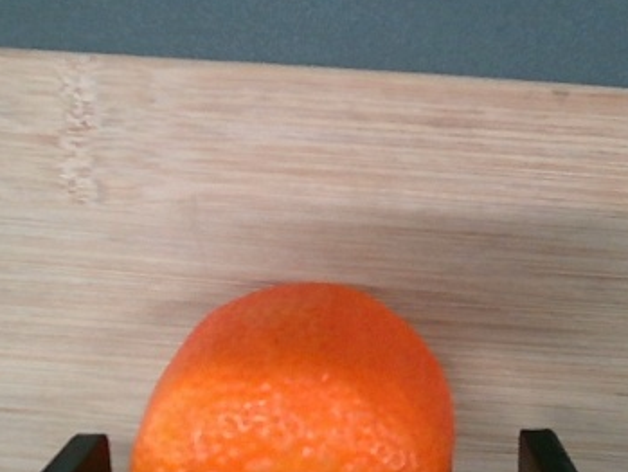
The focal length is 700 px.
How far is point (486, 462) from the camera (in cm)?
17.7
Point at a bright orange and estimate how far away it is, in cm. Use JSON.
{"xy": [303, 404], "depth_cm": 12.1}
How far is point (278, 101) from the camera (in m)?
0.161
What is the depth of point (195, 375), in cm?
12.7
